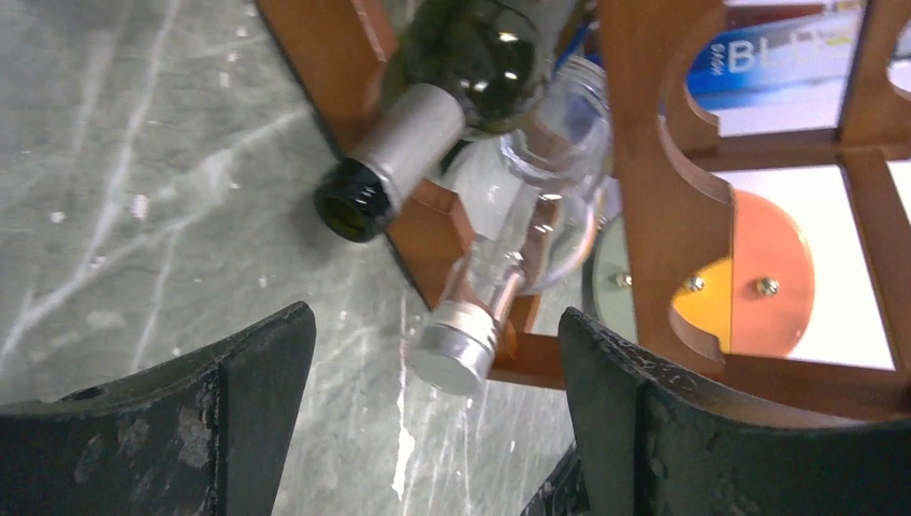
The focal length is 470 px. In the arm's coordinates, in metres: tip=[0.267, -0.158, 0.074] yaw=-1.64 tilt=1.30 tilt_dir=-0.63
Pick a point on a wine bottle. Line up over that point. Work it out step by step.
Wine bottle: at (466, 77)
Where the gripper would land: (286, 310)
Offset right in the picture ≈ 0.040 m
Offset up in the picture ≈ 0.098 m
Picture right, in the arm's axes = (cos(yaw), sin(yaw)) = (cos(-1.64), sin(-1.64)) = (-0.069, -0.998)
Picture up, in the arm's axes = (-sin(yaw), cos(yaw)) = (0.998, -0.069)
Move = offset right · picture right + offset up · picture up = 0.040 · (-0.069, -0.998) + 0.098 · (0.998, -0.069) = (0.095, -0.047) m
Goal = tip + move = (0.267, -0.158) + (0.095, -0.047) = (0.362, -0.205) m
Distance to move = √(0.095² + (-0.047)²) = 0.106 m
Lined up before the move (within 0.02 m)? 0.106 ≥ 0.02, so no
